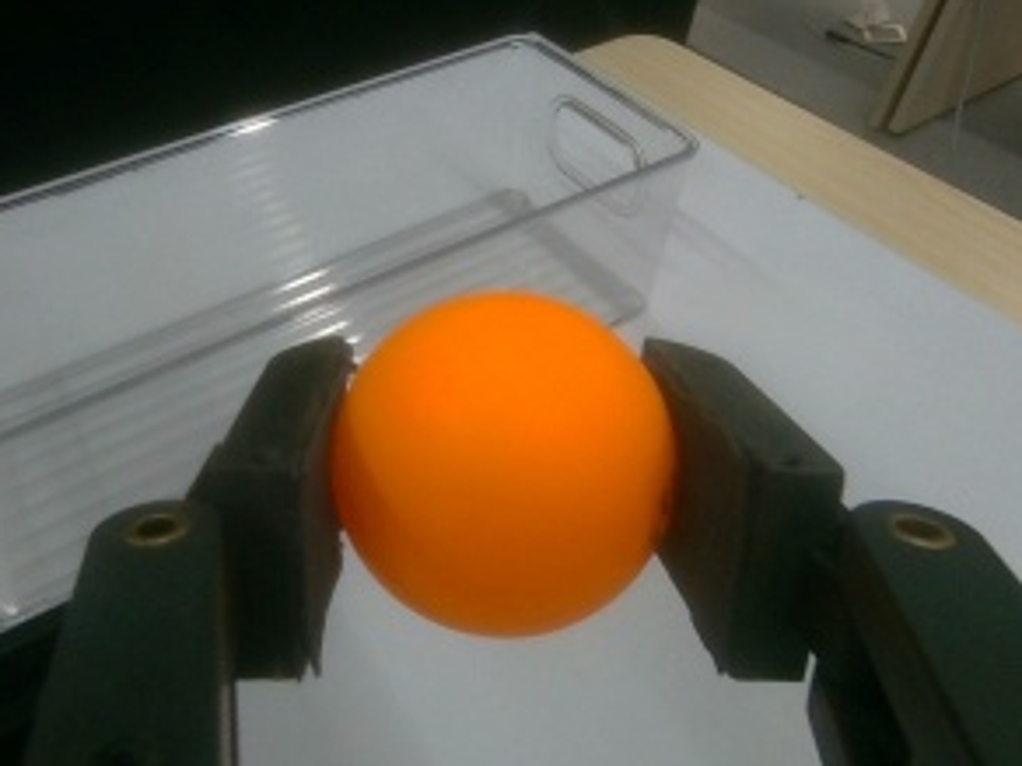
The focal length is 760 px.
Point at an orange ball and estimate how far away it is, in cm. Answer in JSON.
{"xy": [502, 466], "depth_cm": 7.3}
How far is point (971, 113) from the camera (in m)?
1.688
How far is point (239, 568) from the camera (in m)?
0.070
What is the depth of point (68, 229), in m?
0.249
